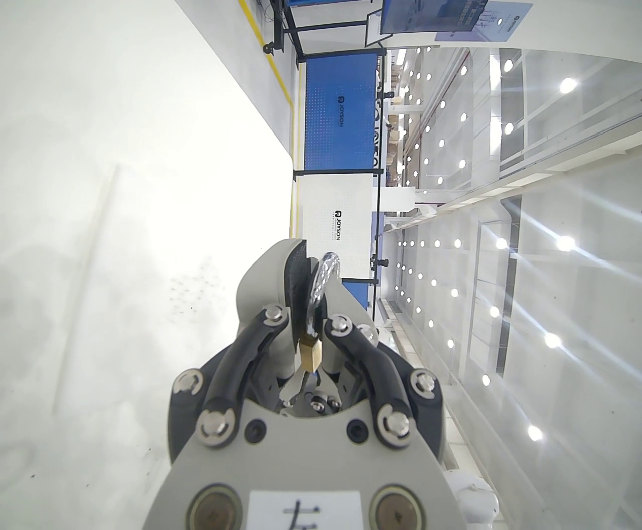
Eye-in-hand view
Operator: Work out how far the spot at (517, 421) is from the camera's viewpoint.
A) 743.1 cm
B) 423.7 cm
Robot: B
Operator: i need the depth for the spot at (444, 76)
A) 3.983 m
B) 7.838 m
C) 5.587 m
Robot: C
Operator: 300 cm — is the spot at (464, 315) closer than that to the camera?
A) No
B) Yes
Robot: A
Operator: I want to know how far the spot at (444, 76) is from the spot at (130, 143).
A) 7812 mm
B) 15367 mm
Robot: A
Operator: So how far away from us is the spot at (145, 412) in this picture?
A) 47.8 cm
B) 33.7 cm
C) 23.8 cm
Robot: C
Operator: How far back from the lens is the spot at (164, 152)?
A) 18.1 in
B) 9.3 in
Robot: B
